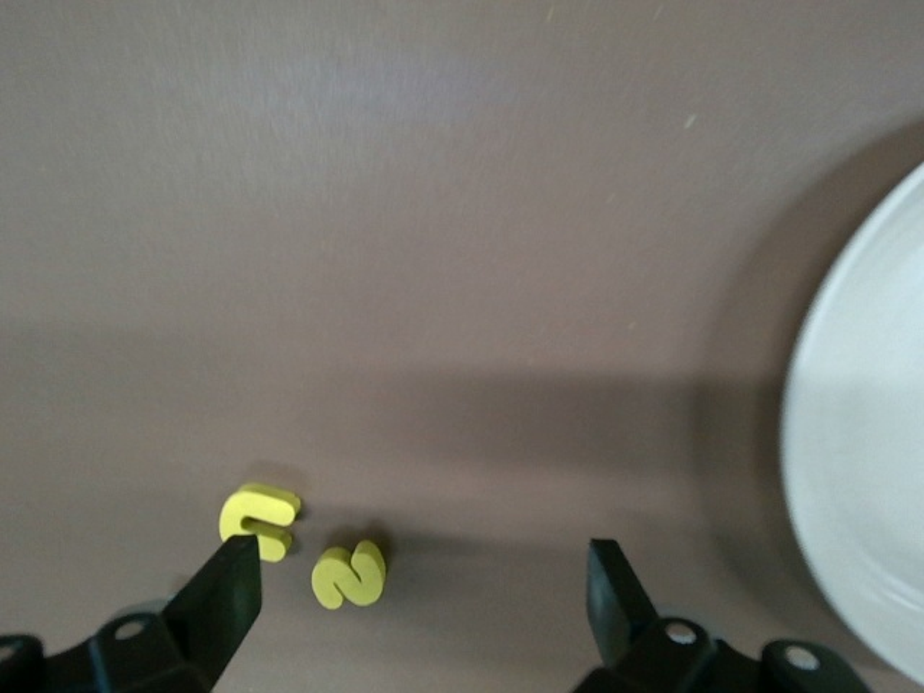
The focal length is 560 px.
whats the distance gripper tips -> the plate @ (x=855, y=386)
roughly 14.5 centimetres
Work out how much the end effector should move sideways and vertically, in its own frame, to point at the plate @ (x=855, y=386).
13.6 centimetres right / 4.6 centimetres up
